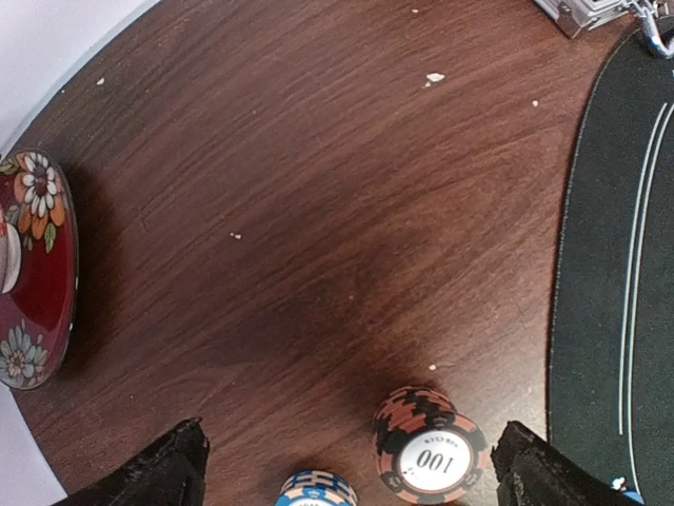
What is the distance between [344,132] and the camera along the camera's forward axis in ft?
0.535

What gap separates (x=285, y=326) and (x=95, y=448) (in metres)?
0.160

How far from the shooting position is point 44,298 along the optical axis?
167 millimetres

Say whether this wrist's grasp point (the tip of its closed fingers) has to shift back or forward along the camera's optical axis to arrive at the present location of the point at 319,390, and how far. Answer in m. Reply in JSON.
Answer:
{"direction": "forward", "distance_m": 0.064}

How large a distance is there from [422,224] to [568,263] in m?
0.075

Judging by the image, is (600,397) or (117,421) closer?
(600,397)

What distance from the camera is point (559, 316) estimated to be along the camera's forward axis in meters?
0.148

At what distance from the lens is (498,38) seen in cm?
15.9

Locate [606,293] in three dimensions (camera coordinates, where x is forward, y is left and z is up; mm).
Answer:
(146, -131, -15)

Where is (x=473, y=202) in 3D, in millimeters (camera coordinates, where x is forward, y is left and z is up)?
(156, -59, 28)

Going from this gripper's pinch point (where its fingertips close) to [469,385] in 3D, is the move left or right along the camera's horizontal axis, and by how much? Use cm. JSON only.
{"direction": "right", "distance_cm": 5.6}

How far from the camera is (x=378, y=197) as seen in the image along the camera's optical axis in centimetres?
16.0

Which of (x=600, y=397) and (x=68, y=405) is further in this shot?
(x=68, y=405)

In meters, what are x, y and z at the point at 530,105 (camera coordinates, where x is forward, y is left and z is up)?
(0.156, -0.096, 0.082)

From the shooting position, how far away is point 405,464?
113 millimetres

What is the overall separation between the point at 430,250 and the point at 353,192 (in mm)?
44

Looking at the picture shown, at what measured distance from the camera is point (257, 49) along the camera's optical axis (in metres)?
0.170

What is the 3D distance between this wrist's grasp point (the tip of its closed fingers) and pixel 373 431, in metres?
0.055

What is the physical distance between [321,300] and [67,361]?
0.561 feet

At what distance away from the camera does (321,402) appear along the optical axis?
157 mm

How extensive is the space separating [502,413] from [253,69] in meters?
0.220

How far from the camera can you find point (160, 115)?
17.3 centimetres

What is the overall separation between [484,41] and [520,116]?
49 mm

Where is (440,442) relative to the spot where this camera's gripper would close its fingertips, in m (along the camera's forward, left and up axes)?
(0.020, -0.033, -0.011)
